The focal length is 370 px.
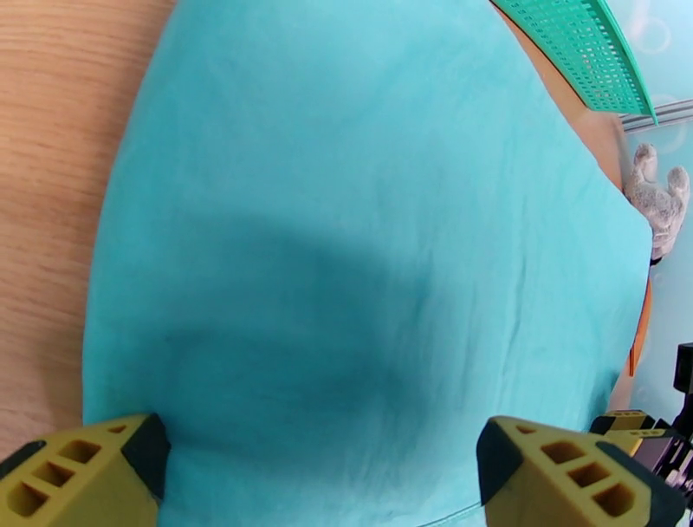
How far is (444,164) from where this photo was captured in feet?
0.47

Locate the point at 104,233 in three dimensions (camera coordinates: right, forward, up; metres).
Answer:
(-0.063, 0.089, 0.009)

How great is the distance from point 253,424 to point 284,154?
3.27 inches

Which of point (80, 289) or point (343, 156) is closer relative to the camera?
point (80, 289)

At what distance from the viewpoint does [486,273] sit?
0.16 metres

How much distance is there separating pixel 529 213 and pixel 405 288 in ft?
0.36

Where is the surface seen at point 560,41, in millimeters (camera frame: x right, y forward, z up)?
(236, 246, 225)

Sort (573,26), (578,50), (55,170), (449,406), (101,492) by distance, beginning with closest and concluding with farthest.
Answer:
(101,492), (55,170), (449,406), (573,26), (578,50)

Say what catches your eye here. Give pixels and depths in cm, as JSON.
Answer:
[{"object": "cloth", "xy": [365, 242], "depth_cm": 12.2}]

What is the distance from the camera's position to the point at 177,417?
9.1 centimetres

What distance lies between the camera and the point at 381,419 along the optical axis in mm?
125

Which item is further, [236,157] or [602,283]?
[602,283]

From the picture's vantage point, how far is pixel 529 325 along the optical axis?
0.603 feet

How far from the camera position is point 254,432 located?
101mm

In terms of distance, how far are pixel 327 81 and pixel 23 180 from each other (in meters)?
0.11

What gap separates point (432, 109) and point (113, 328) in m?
0.15

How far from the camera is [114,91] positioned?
95 millimetres

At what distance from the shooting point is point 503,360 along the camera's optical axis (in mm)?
168
